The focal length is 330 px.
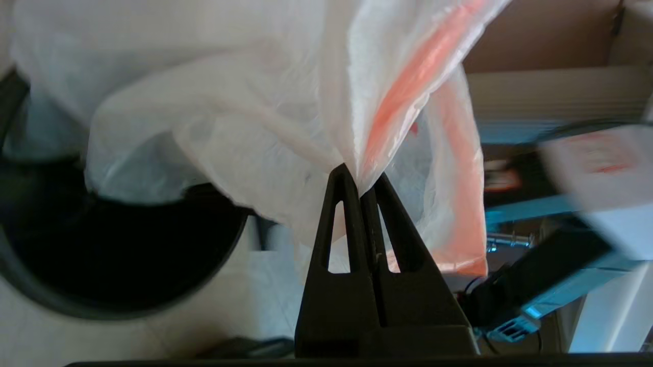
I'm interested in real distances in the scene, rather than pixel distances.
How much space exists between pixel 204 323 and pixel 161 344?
10.7 cm

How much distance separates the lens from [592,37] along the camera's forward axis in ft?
2.567

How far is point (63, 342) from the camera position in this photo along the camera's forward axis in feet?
1.569

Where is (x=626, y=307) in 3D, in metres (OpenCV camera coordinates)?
(0.555, 0.223, 0.608)

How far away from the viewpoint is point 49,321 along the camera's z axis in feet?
1.512

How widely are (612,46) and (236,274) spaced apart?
1.039 meters

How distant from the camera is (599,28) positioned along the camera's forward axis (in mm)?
769

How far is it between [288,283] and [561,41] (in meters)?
0.976

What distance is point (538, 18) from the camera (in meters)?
0.797

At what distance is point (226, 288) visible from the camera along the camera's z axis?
0.789 metres

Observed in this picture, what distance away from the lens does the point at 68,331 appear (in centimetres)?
48.3

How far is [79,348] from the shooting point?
0.499 m

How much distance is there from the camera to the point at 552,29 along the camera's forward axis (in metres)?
0.801

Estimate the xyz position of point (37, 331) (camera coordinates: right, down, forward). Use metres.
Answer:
(-0.395, 0.196, 0.449)

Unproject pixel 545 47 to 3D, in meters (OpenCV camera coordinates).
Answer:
(0.550, -0.355, 0.825)
